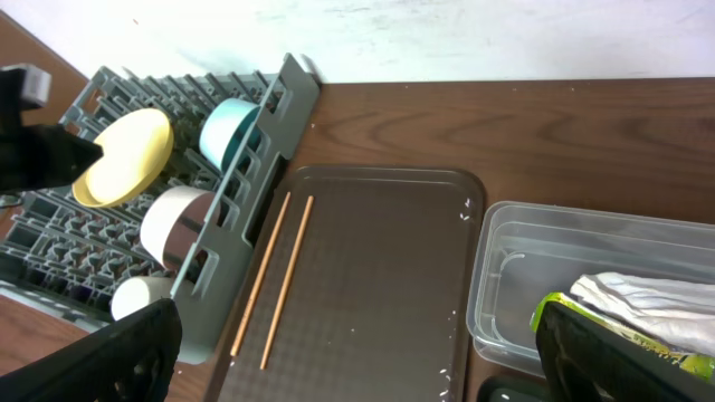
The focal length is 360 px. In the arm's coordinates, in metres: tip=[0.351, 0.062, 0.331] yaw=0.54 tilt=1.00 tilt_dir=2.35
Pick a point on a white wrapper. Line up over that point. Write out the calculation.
White wrapper: at (654, 295)
Spot straight below the gripper: (465, 392)
Offset right in the picture ~ 0.181 m
Offset up in the picture ~ 0.077 m
Picture right, in the arm's axes = (cos(yaw), sin(yaw)) = (cos(0.54), sin(0.54)) = (0.858, 0.514)
Picture up, in the arm's axes = (-sin(yaw), cos(yaw)) = (-0.514, 0.858)
Move = offset right * picture right + offset up * picture up = 0.181 * (0.858, 0.514) + 0.077 * (-0.514, 0.858) = (0.116, 0.159) m
New position = tip + move = (0.351, 0.062) + (0.116, 0.159) = (0.467, 0.221) m
Distance to move = sqrt(0.116**2 + 0.159**2) = 0.197 m
Lined up to begin with (within 0.02 m)? 0.197 >= 0.02, so no
